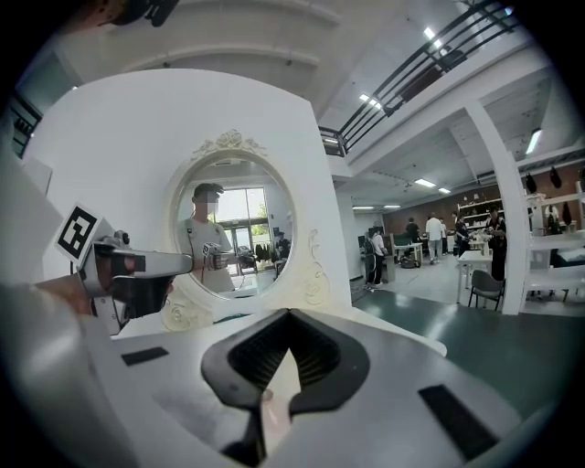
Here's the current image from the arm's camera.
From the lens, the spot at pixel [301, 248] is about 51.2 centimetres away.
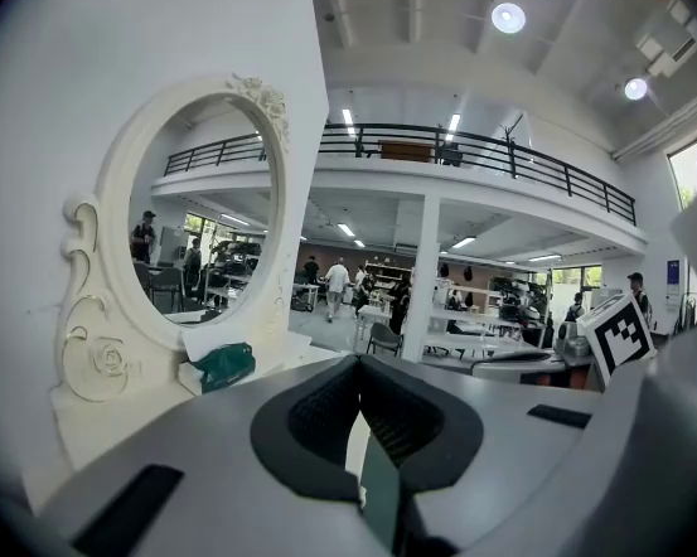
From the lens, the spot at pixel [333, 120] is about 400.4 centimetres away.
